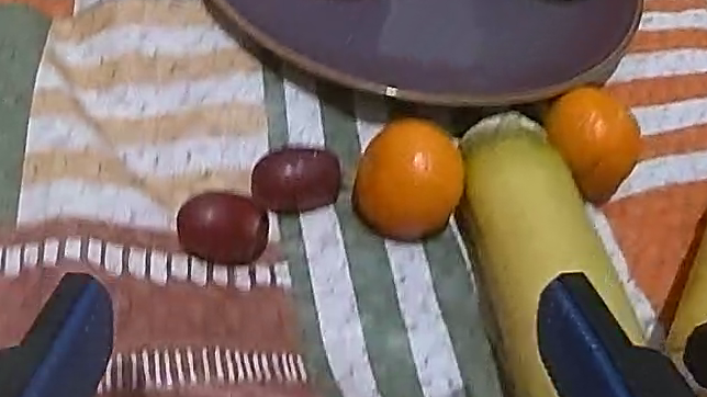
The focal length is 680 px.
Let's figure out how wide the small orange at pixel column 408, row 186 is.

About 3.1 cm

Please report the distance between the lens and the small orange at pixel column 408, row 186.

About 18.7 cm

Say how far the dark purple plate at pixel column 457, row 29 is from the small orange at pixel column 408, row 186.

About 9.1 cm

